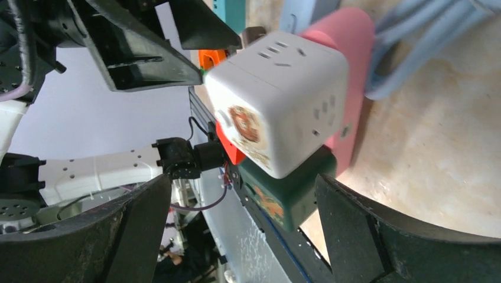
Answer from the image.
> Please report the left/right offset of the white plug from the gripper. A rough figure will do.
Right: 17 millimeters.
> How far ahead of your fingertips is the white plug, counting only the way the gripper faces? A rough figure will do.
About 18 millimeters.
